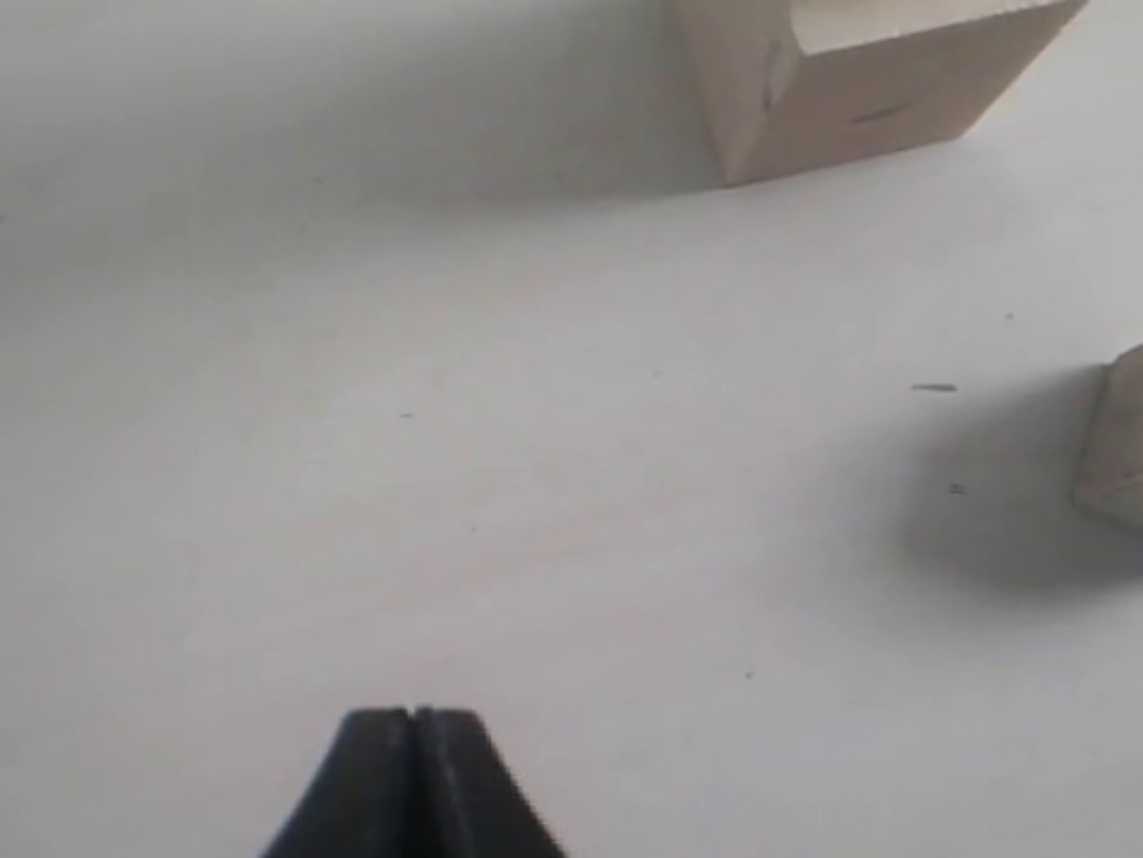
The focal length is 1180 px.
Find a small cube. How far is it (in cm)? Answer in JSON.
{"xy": [1129, 470], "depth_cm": 33.1}
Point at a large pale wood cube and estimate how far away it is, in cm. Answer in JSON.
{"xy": [832, 63], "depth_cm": 31.2}
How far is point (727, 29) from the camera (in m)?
0.35
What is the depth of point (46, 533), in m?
0.37
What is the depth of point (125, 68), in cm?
39.9
